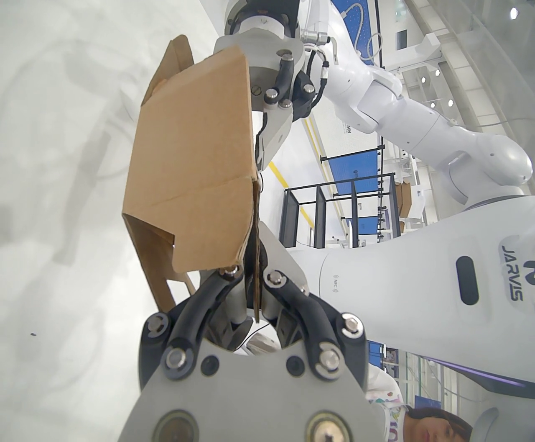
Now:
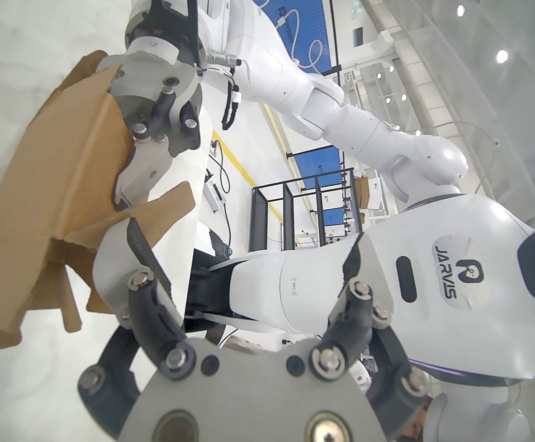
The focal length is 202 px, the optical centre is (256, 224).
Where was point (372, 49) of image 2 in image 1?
[417, 52]
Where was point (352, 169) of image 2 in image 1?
[393, 174]
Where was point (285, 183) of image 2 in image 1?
[319, 186]
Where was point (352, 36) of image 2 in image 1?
[396, 39]
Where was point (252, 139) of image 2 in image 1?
[287, 142]
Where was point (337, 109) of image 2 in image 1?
[394, 101]
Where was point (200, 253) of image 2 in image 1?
hidden
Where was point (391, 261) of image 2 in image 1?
[451, 261]
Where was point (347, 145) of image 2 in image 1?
[402, 139]
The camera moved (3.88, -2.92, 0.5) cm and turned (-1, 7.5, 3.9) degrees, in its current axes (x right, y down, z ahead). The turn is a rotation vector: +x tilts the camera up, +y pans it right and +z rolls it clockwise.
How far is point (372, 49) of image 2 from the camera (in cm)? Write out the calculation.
Same point in image 1: (417, 52)
Lens distortion: too large to triangulate
Depth ≈ 387.3 cm
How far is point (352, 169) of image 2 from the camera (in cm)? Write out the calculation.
Same point in image 1: (393, 174)
Lens distortion: small
With the camera's turn undone = (393, 174) rotated by (1, -7.5, -3.9) degrees = (354, 166)
Shift in y = 166 - 169 = -3 px, too small to triangulate
Depth ≈ 187.3 cm
